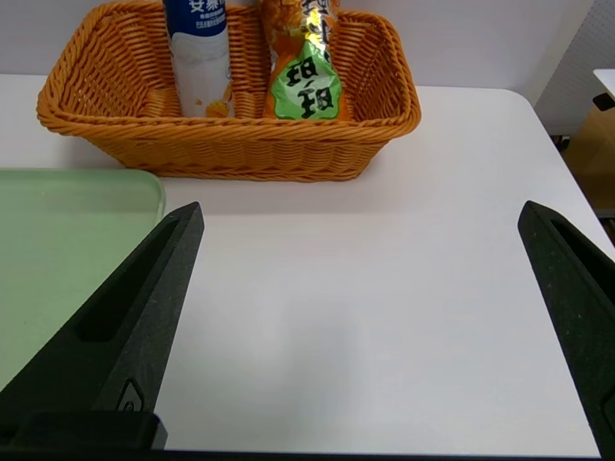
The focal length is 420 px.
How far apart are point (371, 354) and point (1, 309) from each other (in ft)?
0.87

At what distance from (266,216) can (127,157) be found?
0.13 meters

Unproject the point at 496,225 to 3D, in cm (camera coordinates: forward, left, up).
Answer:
(37.8, -17.5, 0.5)

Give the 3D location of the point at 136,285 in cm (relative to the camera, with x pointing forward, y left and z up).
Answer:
(9.3, 3.7, -1.2)

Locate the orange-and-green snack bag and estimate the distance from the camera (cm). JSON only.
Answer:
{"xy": [302, 63], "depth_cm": 35.7}

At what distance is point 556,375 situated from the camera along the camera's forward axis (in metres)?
0.29

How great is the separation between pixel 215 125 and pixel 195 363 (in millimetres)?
169

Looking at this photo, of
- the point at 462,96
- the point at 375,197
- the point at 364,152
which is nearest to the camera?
the point at 364,152

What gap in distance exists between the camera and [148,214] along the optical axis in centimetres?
36.2

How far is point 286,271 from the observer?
33.5 centimetres

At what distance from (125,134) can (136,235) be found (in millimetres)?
86

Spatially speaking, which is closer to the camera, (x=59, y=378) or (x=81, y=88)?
(x=59, y=378)

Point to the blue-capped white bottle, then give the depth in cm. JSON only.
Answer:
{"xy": [196, 48], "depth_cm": 33.5}

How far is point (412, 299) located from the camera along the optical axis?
12.70 inches

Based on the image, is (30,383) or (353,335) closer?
(30,383)

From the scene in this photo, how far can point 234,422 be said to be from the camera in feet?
0.85

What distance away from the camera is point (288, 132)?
31.0cm

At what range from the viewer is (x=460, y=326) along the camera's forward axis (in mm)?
308

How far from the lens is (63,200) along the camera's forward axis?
1.210 ft
